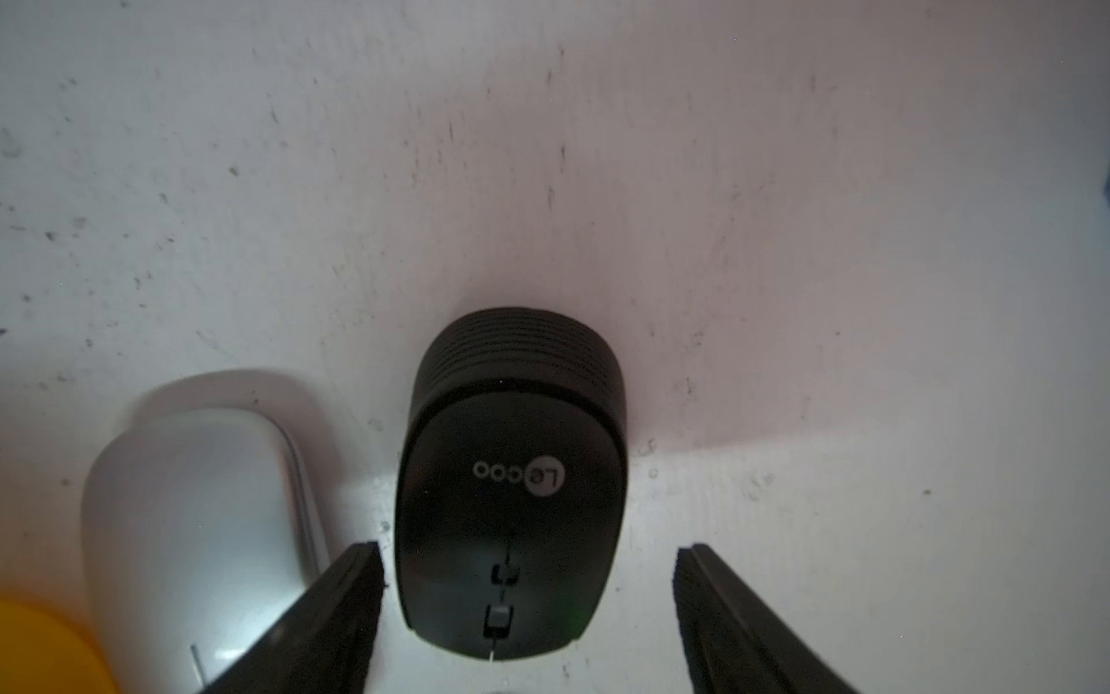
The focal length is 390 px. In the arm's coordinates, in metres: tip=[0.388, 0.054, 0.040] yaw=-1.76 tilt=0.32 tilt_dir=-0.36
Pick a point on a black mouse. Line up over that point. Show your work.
Black mouse: at (510, 510)
Where the gripper would land: (539, 568)
Offset right in the picture ~ -0.007 m
Offset up in the picture ~ 0.016 m
Picture right, in the arm's axes = (cos(yaw), sin(yaw)) = (cos(-1.76), sin(-1.76)) = (-0.188, -0.982)
Picture up, in the arm's axes = (-sin(yaw), cos(yaw)) = (0.982, -0.188)
Move = offset right * picture right + offset up * picture up = -0.007 * (-0.188, -0.982) + 0.016 * (0.982, -0.188) = (0.017, 0.004) m
Goal = tip + move = (0.388, 0.054) + (0.017, 0.004) = (0.405, 0.058) m
Length of the move = sqrt(0.017**2 + 0.004**2) = 0.017 m
Lined up to begin with (within 0.02 m)? 0.017 < 0.02, so yes
